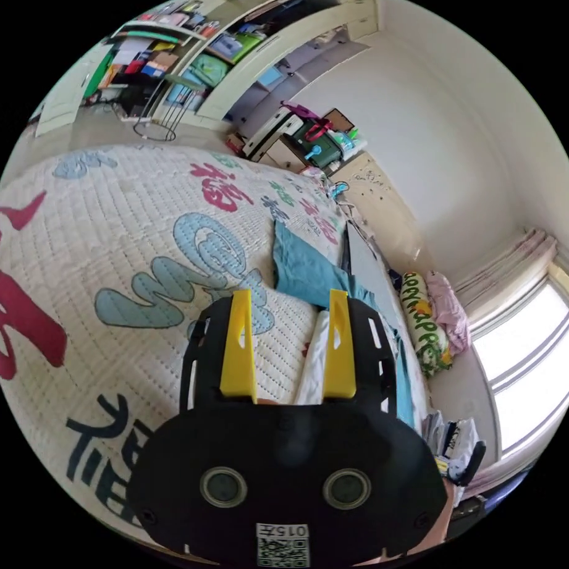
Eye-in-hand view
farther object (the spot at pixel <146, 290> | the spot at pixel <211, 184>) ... The spot at pixel <211, 184>.
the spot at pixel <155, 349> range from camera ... 4.0 inches.
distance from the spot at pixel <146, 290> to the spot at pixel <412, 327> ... 76.7 inches.
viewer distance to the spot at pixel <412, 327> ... 56.0 inches.
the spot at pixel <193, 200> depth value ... 8.0 inches.
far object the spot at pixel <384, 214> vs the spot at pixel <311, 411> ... The spot at pixel <384, 214>.
